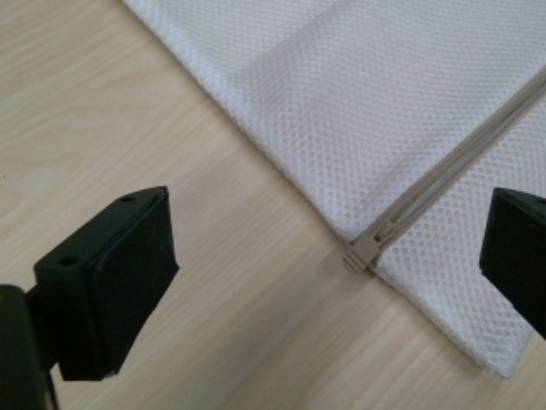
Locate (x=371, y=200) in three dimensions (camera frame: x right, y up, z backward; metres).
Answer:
(0.049, 0.002, -0.182)

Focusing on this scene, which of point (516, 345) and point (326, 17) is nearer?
point (516, 345)

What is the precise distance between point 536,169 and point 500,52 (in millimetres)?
79

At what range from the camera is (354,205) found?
0.180 meters

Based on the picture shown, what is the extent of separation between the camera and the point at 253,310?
0.542 feet

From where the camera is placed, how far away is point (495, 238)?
9.2 centimetres

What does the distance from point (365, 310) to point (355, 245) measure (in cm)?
3.0

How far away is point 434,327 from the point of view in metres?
0.165

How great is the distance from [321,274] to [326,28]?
142 mm

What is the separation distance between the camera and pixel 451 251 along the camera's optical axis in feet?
0.566

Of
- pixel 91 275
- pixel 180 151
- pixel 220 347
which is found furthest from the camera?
pixel 180 151

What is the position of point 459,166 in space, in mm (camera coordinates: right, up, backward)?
(99, 20, -188)

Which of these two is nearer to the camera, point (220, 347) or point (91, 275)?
point (91, 275)

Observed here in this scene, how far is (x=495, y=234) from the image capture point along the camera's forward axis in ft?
0.300

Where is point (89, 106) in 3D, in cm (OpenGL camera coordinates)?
(-9.2, 5.0, -19.2)

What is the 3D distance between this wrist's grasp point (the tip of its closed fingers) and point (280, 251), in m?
0.067

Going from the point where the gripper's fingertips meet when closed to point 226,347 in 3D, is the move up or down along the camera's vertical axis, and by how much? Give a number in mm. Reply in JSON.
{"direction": "down", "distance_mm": 55}

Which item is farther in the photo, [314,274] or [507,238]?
[314,274]

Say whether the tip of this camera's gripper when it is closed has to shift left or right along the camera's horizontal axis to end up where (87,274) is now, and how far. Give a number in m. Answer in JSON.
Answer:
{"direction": "left", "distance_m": 0.051}

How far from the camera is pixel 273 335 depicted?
0.531ft

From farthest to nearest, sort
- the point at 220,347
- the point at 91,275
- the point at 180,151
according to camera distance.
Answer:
the point at 180,151
the point at 220,347
the point at 91,275

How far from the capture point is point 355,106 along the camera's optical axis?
198 millimetres

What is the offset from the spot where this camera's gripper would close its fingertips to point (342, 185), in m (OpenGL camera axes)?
(0.016, 0.016, -0.073)

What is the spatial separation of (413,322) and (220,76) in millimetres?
158

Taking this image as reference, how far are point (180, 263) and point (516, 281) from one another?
0.132 m

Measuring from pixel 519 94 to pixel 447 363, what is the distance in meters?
0.157

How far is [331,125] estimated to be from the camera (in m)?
0.194
